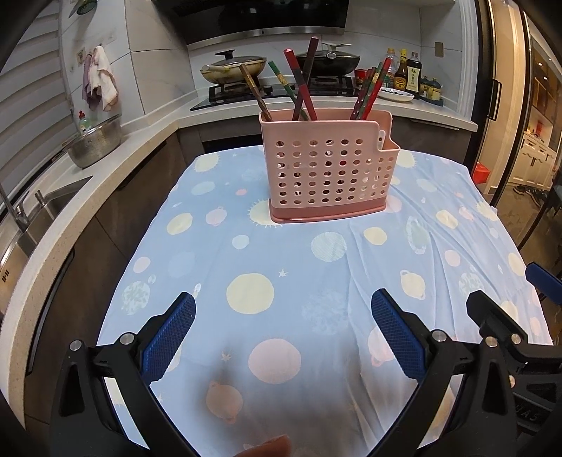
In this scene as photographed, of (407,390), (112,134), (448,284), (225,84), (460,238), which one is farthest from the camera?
(225,84)

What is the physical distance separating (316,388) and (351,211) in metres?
0.239

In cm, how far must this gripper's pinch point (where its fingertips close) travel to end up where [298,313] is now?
9.7

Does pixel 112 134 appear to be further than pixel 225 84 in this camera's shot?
No

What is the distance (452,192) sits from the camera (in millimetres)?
338

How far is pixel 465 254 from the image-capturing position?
0.233 meters

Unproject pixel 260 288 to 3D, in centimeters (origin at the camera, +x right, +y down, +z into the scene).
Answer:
(-2.4, 6.7, 23.4)

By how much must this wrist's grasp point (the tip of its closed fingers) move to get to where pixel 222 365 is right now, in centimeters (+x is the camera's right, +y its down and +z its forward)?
(-5.6, 9.7, 4.2)

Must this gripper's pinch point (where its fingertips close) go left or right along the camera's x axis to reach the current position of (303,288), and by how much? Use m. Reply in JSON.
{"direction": "right", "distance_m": 0.025}

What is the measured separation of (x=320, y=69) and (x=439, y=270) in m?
0.889

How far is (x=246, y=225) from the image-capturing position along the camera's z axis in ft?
1.011

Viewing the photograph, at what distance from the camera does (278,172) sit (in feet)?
0.847

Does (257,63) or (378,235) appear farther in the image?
(257,63)

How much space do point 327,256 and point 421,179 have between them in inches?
11.59

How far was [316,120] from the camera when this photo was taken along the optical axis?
21.1 cm

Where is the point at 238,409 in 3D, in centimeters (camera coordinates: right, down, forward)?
(-3.9, 16.3, 14.0)

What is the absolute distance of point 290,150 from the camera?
23.6 cm

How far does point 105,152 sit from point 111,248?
0.386 m

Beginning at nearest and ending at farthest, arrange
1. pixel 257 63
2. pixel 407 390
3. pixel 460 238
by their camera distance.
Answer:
pixel 407 390, pixel 460 238, pixel 257 63

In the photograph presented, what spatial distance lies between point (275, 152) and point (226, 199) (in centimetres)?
15.2

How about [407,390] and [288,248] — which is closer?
[407,390]

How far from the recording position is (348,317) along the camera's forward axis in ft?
0.661

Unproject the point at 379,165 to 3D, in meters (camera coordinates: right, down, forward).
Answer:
(0.130, -0.083, 0.259)

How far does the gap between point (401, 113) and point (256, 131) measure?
1.840 feet

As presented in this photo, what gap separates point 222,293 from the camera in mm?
232

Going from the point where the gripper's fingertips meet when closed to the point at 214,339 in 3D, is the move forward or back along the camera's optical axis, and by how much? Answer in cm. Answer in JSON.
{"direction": "forward", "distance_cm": 6.2}

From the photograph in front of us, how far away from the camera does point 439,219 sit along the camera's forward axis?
0.948 feet
